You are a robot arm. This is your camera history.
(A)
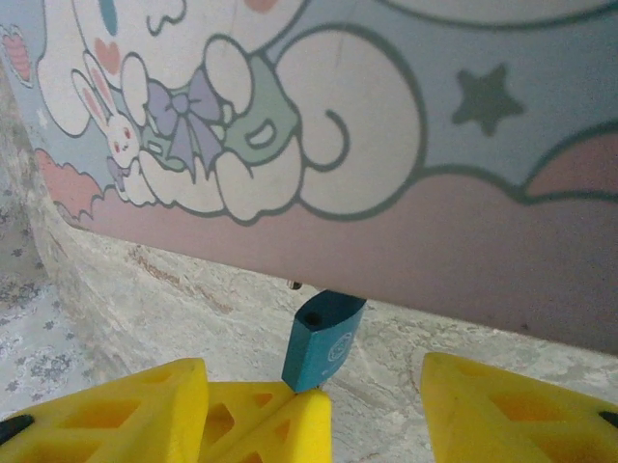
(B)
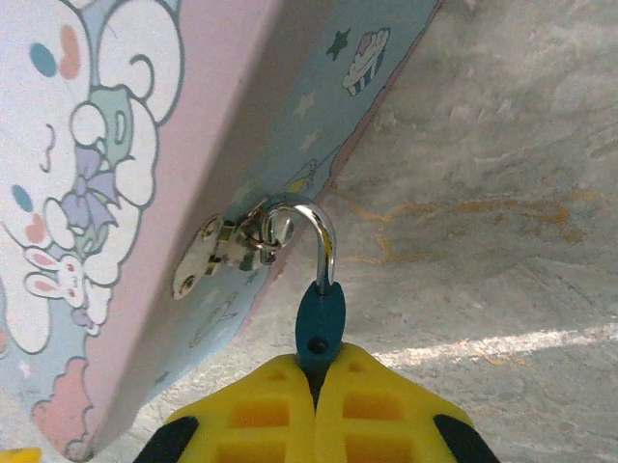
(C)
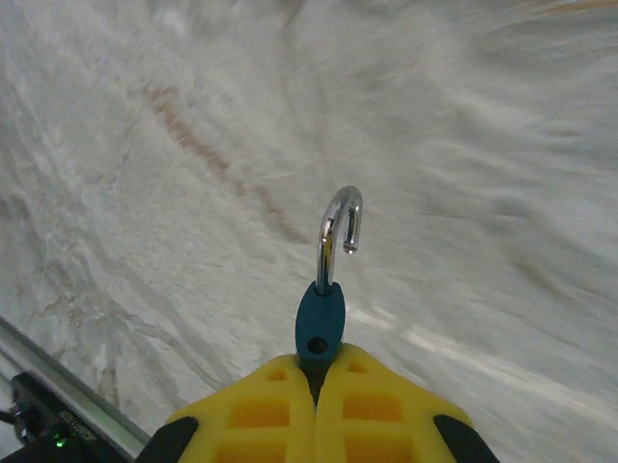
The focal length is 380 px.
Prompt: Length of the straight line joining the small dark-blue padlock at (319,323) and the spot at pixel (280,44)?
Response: It comes to 11.9cm.

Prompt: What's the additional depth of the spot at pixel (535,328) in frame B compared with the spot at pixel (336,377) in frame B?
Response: That's about 3.5cm.

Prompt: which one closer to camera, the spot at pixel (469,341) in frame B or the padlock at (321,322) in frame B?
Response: The padlock at (321,322) in frame B is closer.

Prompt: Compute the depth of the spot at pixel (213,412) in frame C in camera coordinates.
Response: The camera is 6.6cm from the spot at pixel (213,412) in frame C.

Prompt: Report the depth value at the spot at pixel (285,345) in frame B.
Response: I'd estimate 16.1cm.

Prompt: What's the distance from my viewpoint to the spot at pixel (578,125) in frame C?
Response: I'd say 10.7cm.

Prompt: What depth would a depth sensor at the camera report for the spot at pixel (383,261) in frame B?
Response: 13.1cm from the camera.

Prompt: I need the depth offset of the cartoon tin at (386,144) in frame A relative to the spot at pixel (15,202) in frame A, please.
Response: Depth difference is -50.7cm.

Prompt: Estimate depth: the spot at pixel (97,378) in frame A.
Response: The camera is 50.3cm from the spot at pixel (97,378) in frame A.

